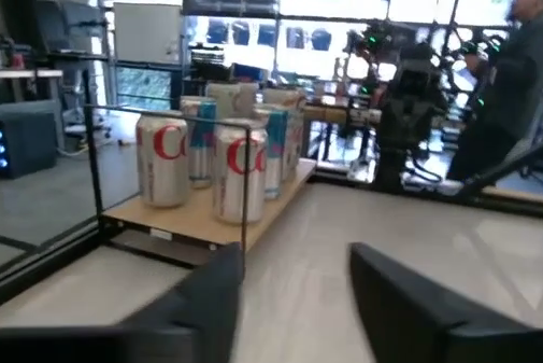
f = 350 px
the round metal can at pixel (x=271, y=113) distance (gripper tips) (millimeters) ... 394
